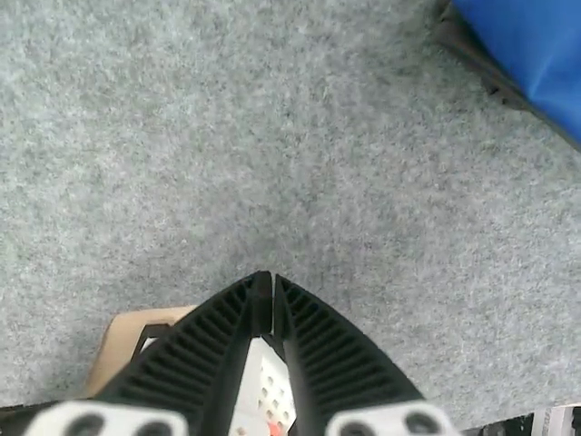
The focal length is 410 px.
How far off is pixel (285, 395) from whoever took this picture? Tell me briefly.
About 24.0 cm.
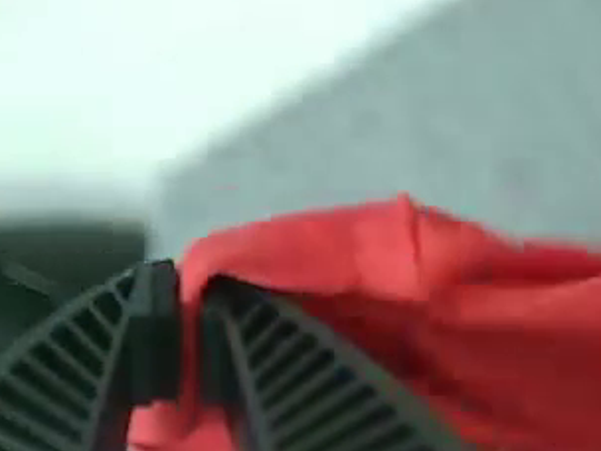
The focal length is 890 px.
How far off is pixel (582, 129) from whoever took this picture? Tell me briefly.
About 42.6 cm.
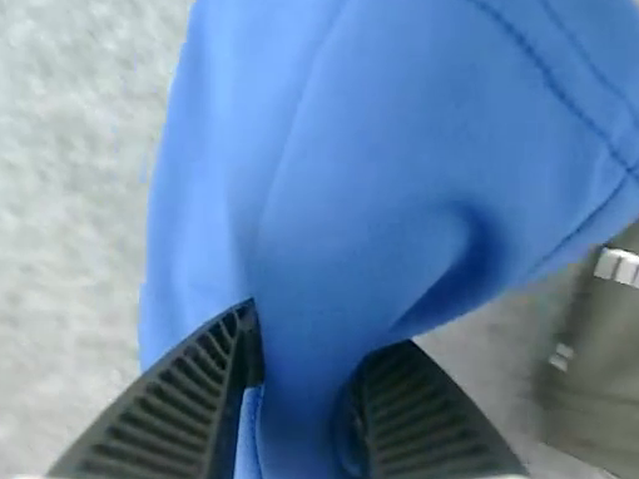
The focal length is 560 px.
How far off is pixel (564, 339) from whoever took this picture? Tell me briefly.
About 24.8 cm.
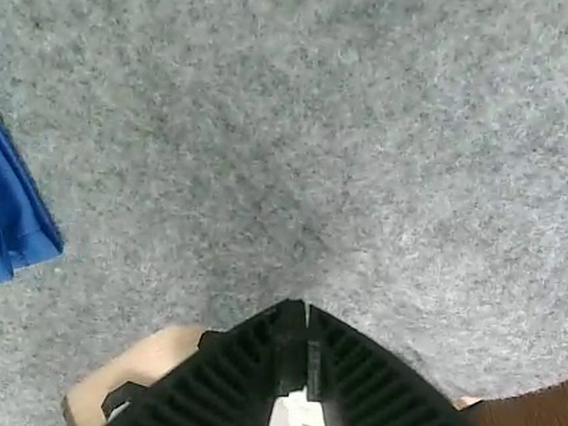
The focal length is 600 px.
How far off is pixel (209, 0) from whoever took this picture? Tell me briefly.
About 17.8 cm.
